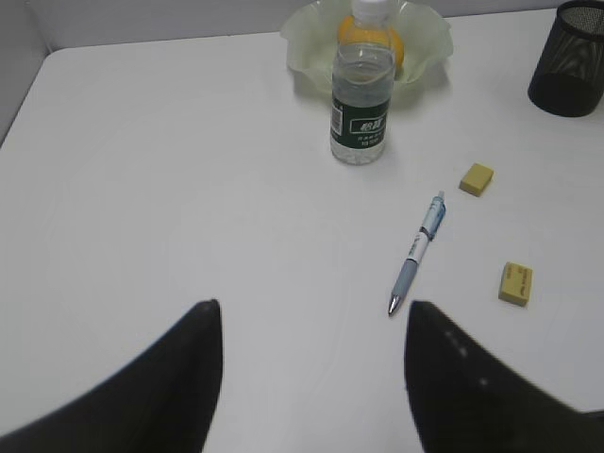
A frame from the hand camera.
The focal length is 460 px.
> The surface at (282,315) is how far from the camera? I need it in cm. Leave out the unit.
38.6
> I'm wondering how far the surface at (112,213) is from the surface at (332,367). I need it in cm. Leave out the unit.
26.7
> Tell me the distance from the viewpoint to the surface at (592,316). I need it in cm. Leave out the unit.
37.8
> how much further back is the surface at (357,165) compared to the surface at (332,367)
I need it in cm. Leave out the unit.
14.5
